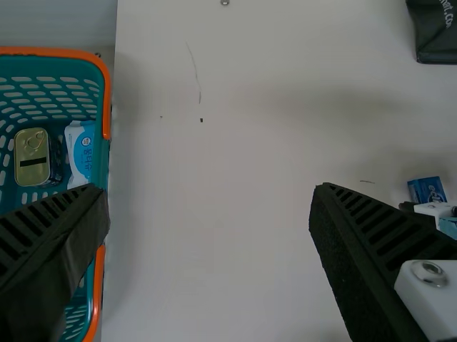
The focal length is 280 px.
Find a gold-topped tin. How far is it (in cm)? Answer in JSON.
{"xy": [32, 153], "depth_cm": 46.9}
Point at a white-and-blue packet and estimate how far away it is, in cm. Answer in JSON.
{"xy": [81, 149], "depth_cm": 47.3}
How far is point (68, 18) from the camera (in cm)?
48.8
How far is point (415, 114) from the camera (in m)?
0.437
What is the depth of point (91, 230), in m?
0.095
